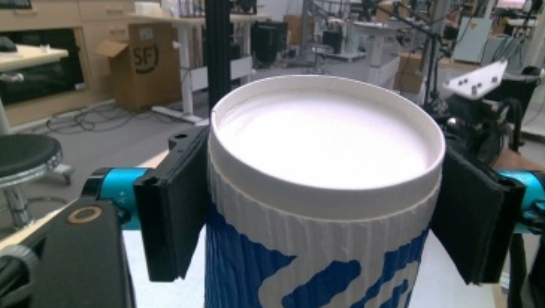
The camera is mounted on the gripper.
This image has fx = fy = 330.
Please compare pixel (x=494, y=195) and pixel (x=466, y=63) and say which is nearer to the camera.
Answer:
pixel (x=494, y=195)
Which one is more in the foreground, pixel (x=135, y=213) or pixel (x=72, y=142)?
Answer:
pixel (x=135, y=213)
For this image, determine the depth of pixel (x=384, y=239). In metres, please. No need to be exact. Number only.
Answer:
0.07
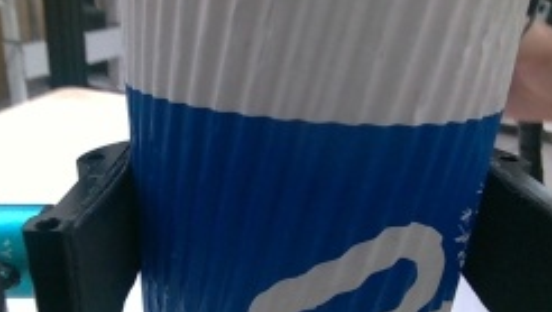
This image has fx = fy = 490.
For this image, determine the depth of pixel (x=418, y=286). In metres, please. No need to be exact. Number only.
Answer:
0.07
